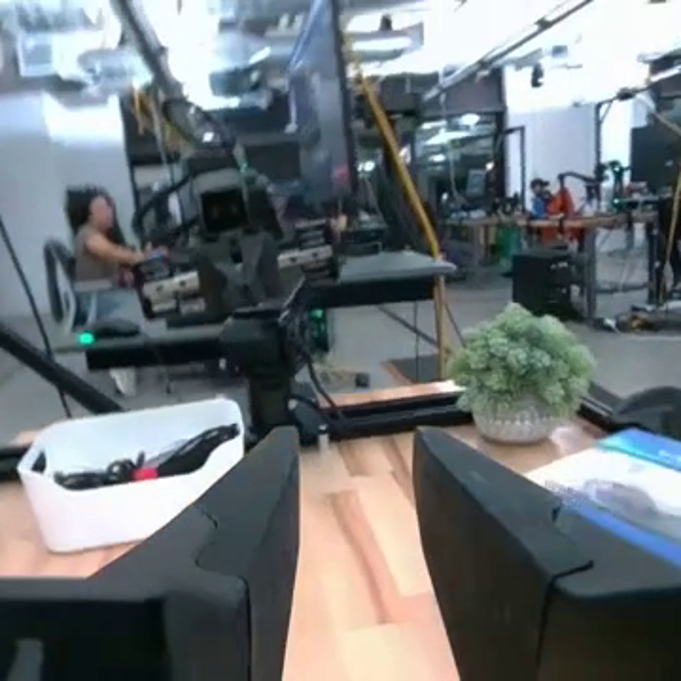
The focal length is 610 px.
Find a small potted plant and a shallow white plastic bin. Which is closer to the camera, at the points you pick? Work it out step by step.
Small potted plant: at (523, 366), depth ≈ 61.1 cm
Shallow white plastic bin: at (106, 517), depth ≈ 51.8 cm
Comparison: 51.8 < 61.1
Closer to the camera: shallow white plastic bin
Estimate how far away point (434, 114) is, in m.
5.432
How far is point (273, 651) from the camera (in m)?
0.076
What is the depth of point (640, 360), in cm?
382.5
